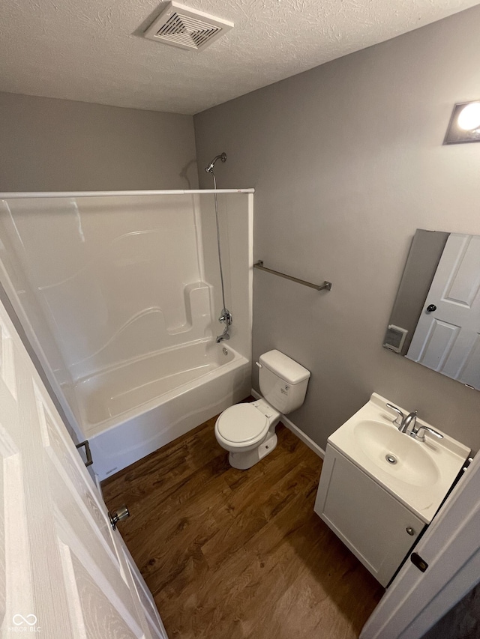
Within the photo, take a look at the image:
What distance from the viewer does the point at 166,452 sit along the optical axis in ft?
6.67

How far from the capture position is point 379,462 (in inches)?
50.7

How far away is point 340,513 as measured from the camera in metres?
1.42

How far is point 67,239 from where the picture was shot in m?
1.97

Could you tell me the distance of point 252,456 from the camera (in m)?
1.92

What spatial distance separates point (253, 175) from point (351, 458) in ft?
5.53

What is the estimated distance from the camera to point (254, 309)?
85.0 inches

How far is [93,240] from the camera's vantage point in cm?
207

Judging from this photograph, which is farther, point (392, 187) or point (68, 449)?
point (392, 187)

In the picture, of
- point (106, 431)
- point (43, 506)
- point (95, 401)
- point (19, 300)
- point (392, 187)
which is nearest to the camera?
point (43, 506)

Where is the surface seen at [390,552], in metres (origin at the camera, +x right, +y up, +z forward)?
(0.67, -1.04, 1.23)

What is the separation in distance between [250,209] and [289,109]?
0.57 metres

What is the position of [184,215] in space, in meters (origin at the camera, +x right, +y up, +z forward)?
(-0.48, 0.90, 2.38)

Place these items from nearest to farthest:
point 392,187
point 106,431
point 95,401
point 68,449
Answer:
point 68,449 → point 392,187 → point 106,431 → point 95,401

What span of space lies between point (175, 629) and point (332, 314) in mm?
1705

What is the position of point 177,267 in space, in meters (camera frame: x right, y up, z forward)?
(-0.57, 0.47, 2.52)

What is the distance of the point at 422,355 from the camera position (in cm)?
124

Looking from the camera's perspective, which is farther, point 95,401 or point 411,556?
point 95,401

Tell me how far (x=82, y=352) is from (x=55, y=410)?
64.0 inches

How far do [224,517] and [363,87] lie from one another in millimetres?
2294

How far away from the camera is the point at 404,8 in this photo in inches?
32.9

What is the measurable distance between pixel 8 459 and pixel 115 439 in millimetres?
1719

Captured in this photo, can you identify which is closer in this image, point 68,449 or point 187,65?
point 68,449
